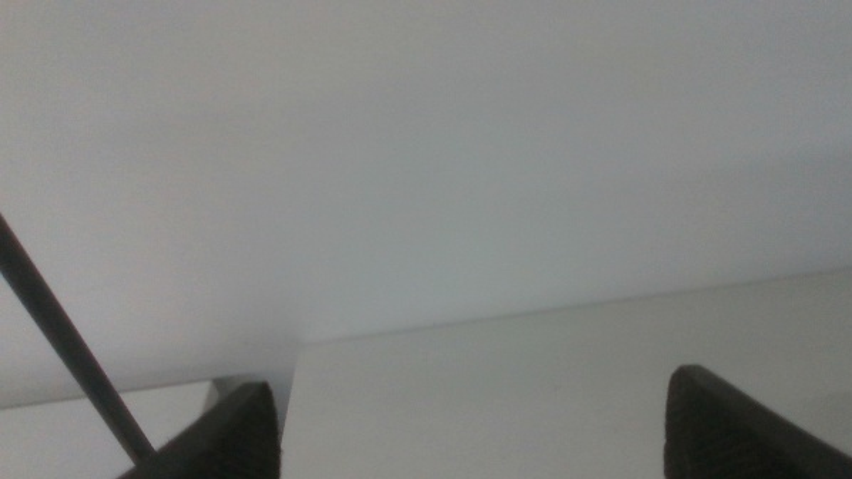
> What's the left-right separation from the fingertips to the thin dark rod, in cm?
left: 24.9 centimetres
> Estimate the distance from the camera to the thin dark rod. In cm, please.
36.5 centimetres
